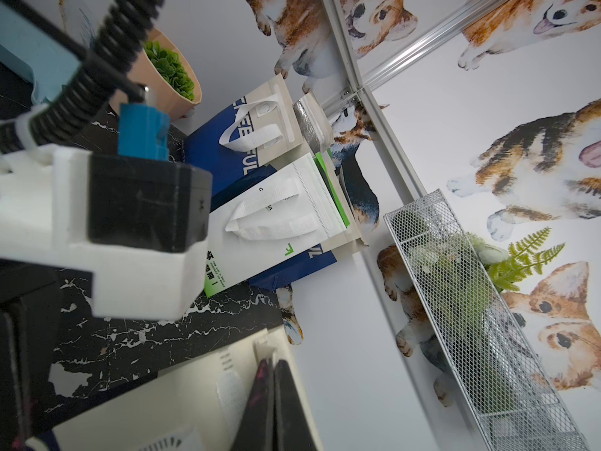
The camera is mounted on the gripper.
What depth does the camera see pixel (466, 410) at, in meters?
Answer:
Roughly 0.509 meters
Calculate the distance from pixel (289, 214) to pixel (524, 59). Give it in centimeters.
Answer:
Roughly 64.8 centimeters
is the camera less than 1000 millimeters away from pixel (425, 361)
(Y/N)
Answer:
Y
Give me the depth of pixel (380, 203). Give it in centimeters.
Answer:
Roughly 66.6 centimeters
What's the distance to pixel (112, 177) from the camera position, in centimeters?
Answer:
Roughly 6.5 centimeters
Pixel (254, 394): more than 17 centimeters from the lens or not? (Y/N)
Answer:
N
